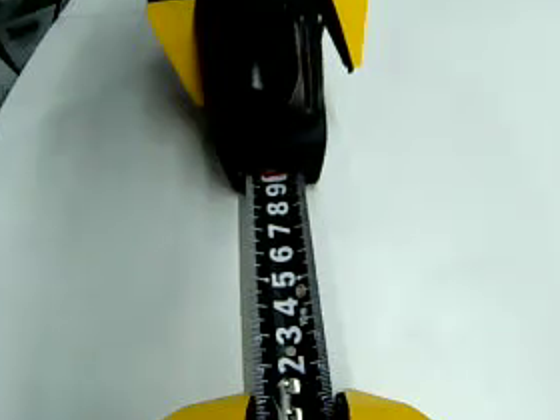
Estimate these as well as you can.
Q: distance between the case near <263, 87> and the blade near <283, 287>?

2.8 inches

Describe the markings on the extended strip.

It has white numbers and fine white graduation lines on a black background.

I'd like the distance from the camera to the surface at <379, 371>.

5.2 inches

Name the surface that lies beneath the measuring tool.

A plain white surface

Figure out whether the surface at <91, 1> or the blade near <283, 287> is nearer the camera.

the blade near <283, 287>

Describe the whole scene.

A black tape measure rests on a white surface with its black blade pulled out toward the camera. Yellow pieces show beside the case at the top, and more yellow parts, likely the gripper's fingers, are at the bottom edge by the end of the blade. A dark area is visible in the top left corner.

